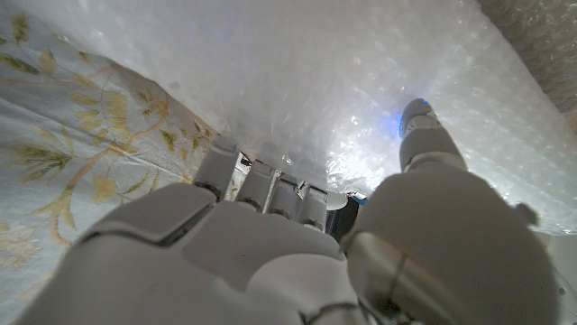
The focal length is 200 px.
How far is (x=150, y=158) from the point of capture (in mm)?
436

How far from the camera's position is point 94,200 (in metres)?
0.350

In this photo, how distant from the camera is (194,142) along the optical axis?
57.1 cm

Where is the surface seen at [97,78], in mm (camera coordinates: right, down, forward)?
(-333, -143, 344)

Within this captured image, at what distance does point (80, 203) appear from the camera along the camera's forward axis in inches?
13.20

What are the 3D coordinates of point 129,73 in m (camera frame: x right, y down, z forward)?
(-0.320, -0.175, 0.395)

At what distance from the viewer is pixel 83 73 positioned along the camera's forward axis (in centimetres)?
32.7

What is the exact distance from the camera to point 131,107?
39.4 cm

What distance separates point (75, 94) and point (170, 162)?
0.657 ft

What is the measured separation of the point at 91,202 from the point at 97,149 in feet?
0.282

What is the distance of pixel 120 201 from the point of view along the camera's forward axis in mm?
387

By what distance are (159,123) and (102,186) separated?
163 mm

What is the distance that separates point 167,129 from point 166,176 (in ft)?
0.338

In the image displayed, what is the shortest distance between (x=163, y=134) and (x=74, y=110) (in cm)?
15.4

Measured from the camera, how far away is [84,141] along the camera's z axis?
334mm

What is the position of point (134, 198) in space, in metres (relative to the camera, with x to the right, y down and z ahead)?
(-0.322, 0.054, 0.411)

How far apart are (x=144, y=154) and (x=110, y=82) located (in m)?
0.133

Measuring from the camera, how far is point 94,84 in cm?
34.0
